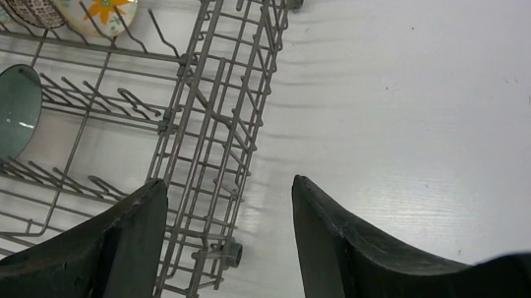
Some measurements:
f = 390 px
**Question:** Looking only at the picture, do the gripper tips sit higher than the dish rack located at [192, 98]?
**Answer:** No.

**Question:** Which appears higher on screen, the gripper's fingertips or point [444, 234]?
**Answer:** The gripper's fingertips.

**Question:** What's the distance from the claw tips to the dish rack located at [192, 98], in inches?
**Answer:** 4.2 in.

